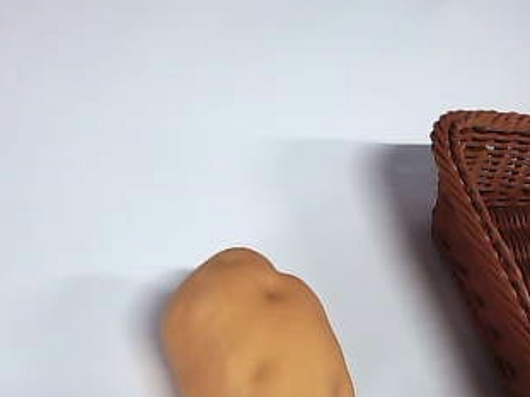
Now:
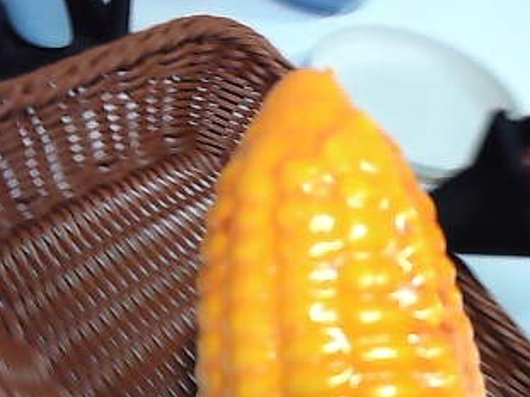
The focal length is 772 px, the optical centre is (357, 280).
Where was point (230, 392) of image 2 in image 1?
moved
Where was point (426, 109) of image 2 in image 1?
out of view
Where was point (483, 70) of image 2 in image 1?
out of view
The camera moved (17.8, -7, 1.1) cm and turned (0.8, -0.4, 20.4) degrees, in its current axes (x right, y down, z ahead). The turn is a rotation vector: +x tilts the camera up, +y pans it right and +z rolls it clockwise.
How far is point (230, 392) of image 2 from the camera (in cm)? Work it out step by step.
Same point in image 1: it moved, so can't triangulate
Depth by eye: about 10.1 cm
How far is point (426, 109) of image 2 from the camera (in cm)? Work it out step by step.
Same point in image 1: out of view, so can't triangulate
Depth by eye: about 69.3 cm
